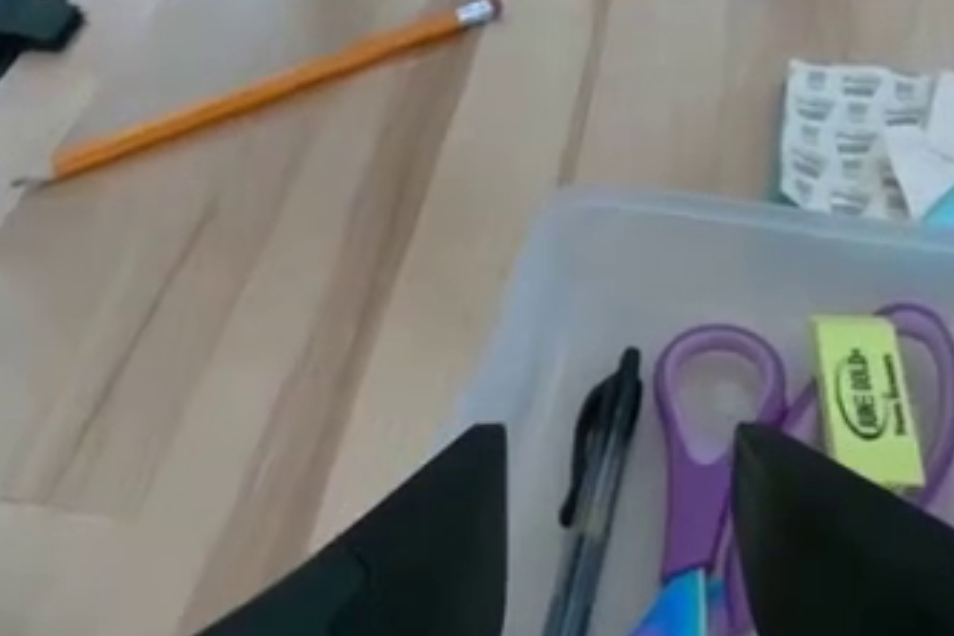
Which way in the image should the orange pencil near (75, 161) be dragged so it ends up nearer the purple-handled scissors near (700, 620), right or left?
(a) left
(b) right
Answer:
b
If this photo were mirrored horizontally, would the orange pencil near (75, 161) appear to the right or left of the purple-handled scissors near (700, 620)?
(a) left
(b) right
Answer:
b
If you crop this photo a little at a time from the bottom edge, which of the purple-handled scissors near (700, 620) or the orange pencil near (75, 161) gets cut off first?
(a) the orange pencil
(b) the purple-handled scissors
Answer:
b
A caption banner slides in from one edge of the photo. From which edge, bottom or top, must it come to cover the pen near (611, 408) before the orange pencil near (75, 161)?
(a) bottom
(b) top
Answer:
a
